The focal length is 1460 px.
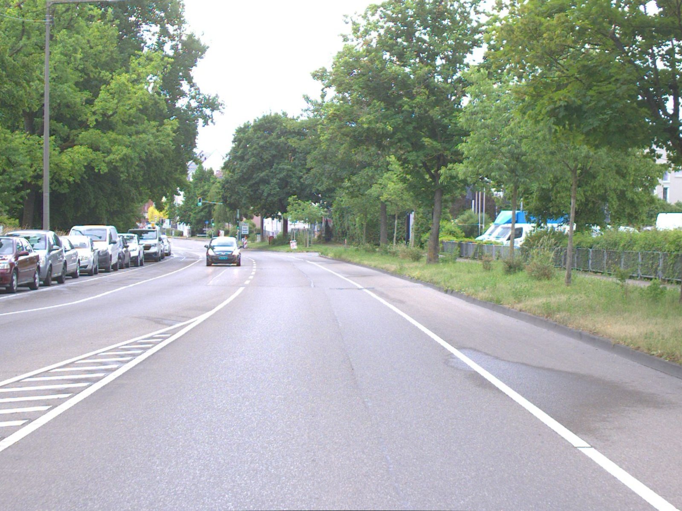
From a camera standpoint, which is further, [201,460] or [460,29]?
[460,29]

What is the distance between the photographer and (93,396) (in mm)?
13806

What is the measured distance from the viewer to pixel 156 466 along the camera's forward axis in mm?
9787

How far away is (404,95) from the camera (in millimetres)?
59410

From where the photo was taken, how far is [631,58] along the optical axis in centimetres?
2460

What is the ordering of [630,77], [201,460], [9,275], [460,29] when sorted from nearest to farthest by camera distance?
[201,460] < [630,77] < [9,275] < [460,29]

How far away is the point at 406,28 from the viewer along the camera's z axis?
55445 millimetres

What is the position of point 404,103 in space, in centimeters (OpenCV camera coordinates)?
(248, -588, 5680)

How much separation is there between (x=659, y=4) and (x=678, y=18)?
0.54 m

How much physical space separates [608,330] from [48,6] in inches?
2326

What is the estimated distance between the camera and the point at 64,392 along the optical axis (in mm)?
14022

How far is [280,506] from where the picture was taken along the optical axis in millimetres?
8419

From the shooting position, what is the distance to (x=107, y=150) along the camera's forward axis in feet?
247

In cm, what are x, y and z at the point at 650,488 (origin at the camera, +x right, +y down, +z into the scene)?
(192, 144, 910)

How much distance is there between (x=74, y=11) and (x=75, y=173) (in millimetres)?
8320

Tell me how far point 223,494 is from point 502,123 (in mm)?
31872

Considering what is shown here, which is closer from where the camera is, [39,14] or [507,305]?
[507,305]

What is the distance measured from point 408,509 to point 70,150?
66945mm

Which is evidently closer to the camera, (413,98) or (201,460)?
(201,460)

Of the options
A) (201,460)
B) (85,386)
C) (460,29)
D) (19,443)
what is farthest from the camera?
(460,29)

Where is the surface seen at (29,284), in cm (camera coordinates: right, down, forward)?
(-774, 71, 3623)

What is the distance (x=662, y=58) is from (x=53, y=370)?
45.3ft

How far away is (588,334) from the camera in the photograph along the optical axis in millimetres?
21087
